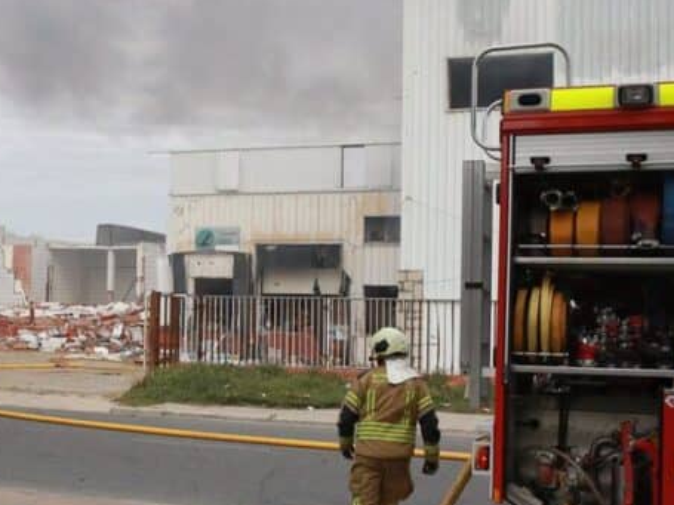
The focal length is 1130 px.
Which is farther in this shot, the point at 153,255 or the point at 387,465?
the point at 153,255

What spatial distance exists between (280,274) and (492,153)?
2573 centimetres

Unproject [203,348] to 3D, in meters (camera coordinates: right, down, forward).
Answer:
(-2.58, 1.86, 21.69)

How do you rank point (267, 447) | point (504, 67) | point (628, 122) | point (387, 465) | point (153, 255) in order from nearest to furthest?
1. point (628, 122)
2. point (387, 465)
3. point (267, 447)
4. point (504, 67)
5. point (153, 255)

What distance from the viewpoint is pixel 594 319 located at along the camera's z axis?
526 centimetres

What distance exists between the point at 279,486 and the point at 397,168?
68.9 feet

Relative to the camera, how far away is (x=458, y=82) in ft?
86.1

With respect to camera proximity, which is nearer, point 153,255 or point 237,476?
point 237,476

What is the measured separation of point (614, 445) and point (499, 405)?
1.69ft

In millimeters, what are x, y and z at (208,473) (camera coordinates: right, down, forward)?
(-1244, 2133, 10823)

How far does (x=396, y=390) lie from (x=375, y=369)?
1.01 ft

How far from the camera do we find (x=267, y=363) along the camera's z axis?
68.6ft

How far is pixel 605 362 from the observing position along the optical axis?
5112 mm

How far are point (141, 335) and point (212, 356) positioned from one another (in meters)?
9.64

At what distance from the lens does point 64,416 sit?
15.4 metres

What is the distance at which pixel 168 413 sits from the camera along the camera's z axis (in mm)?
16559

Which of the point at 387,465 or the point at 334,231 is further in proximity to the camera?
the point at 334,231

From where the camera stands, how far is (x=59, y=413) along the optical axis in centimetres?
1590

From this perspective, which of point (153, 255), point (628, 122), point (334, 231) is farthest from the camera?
point (153, 255)

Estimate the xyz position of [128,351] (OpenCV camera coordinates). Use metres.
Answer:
(-5.55, 2.64, 29.70)

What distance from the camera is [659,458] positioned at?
4.90m

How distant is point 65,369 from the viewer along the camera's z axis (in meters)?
24.8

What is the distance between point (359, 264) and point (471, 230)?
24.8m
